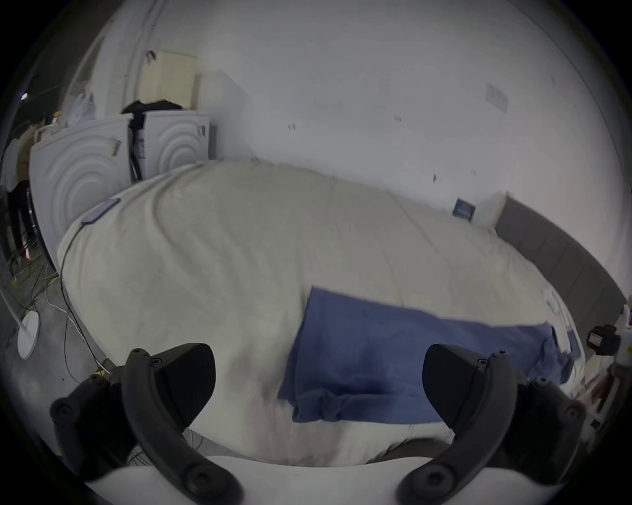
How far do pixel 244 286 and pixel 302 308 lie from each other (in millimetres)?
85

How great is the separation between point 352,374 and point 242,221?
13.85 inches

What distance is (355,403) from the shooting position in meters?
0.14

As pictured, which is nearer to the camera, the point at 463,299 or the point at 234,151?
the point at 463,299

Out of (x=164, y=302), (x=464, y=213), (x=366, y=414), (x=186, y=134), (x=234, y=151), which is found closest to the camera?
(x=366, y=414)

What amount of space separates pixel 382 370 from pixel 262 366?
134 millimetres

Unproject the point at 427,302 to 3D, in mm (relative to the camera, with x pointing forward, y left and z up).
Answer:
(284, -193, -86)

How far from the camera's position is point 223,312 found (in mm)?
207

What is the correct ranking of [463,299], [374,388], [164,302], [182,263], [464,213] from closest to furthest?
[374,388] < [164,302] < [182,263] < [463,299] < [464,213]

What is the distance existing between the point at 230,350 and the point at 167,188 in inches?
23.74

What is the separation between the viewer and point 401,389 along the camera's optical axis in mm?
161

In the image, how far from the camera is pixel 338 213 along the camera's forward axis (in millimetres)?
517

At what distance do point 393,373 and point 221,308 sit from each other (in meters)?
0.22

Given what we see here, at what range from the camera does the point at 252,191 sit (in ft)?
1.79

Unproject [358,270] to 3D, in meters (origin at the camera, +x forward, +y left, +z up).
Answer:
(0.323, -0.074, -0.030)

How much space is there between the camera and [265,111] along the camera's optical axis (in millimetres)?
1009

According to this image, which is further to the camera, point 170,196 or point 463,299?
point 170,196

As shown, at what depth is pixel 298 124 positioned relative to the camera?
1029 millimetres

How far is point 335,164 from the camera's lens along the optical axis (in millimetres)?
1121

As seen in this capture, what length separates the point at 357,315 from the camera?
0.24m

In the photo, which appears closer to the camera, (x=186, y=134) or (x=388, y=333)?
(x=388, y=333)

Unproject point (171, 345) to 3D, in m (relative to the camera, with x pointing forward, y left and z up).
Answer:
(0.152, 0.162, -0.103)

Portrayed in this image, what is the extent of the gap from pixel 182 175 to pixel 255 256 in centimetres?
63.8
